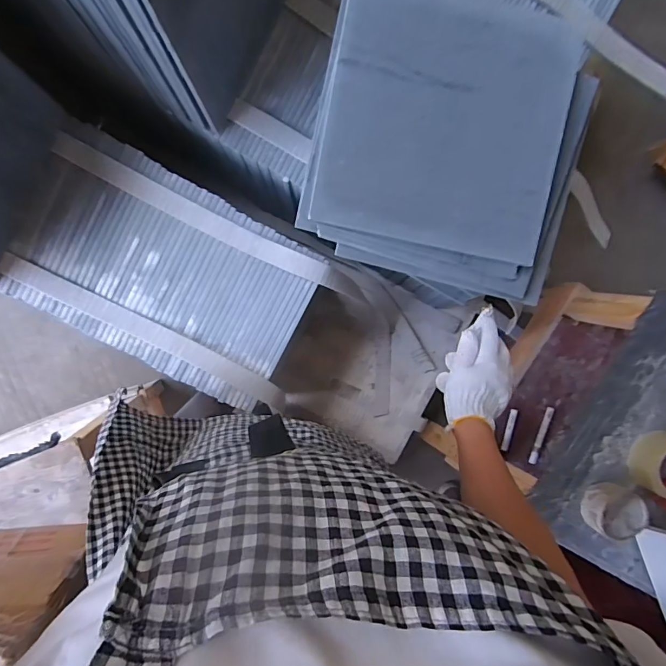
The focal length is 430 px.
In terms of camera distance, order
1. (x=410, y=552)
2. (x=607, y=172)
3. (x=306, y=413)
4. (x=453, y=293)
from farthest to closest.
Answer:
1. (x=607, y=172)
2. (x=306, y=413)
3. (x=453, y=293)
4. (x=410, y=552)

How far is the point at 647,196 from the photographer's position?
1.424 m

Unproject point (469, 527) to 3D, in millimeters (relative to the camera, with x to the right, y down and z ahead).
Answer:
(70, 103, 226)

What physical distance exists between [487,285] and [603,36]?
0.581 meters

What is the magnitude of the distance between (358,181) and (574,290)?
2.378 feet

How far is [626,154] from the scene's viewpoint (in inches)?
54.38

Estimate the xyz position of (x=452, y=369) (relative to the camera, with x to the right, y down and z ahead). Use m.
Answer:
(0.155, 0.051, 0.580)

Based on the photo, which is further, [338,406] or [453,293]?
[338,406]

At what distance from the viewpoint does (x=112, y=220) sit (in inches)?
27.30

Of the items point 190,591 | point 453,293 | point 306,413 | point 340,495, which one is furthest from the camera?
point 306,413

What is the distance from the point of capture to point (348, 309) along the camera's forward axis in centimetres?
106.8

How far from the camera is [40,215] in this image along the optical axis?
664mm

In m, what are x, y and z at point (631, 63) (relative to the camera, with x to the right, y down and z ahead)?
(0.530, -0.482, 0.839)

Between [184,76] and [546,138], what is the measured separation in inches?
18.61

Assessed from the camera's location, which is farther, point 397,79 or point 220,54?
point 220,54

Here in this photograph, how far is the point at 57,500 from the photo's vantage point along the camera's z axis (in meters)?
0.517

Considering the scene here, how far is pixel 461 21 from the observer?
0.550 m

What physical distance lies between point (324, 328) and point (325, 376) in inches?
4.71

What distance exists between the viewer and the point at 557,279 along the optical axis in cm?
153.1

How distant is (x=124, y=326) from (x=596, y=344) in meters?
1.057

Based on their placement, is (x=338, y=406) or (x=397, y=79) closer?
(x=397, y=79)

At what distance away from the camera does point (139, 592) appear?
16.1cm

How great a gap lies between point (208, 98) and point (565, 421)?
1.033m
